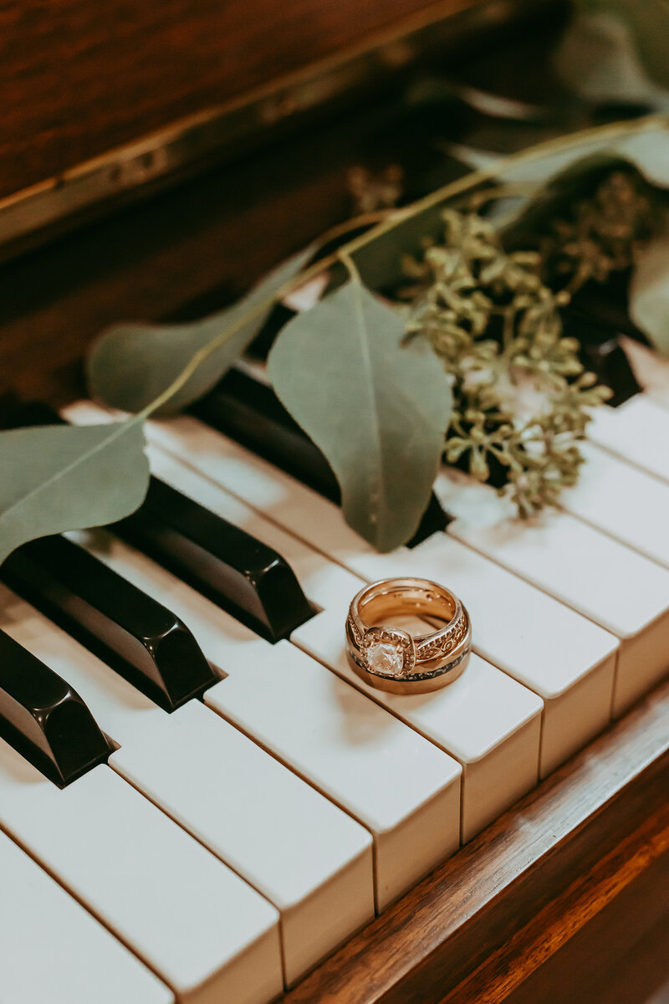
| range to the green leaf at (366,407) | 30.9 centimeters. |
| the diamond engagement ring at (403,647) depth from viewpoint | 27.6 centimeters. |
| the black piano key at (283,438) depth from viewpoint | 33.3 centimeters. |
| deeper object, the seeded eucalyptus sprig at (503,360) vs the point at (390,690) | The seeded eucalyptus sprig at (503,360). |
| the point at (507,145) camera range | 40.3 centimeters. |
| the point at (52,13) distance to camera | 32.0 centimeters. |
